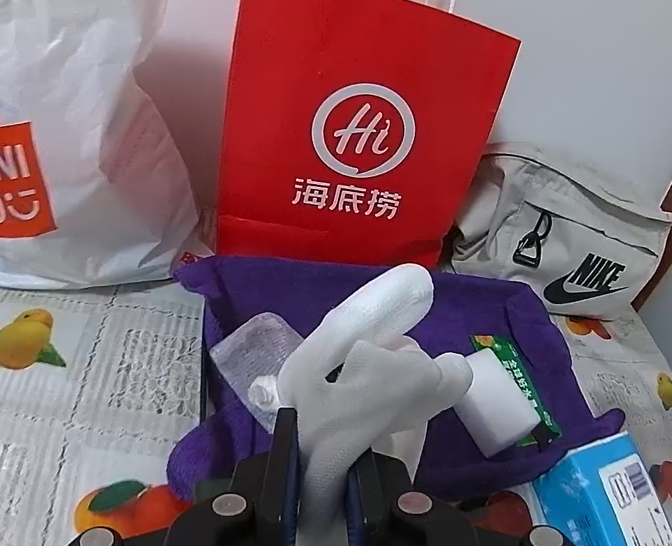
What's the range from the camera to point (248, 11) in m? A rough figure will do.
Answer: 0.27 m.
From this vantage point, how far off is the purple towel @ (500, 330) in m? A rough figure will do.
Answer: 0.42 m.
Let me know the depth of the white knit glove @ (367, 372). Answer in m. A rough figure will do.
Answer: 0.10 m.
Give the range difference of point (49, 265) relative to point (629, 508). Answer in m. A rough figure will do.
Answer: 0.06 m.
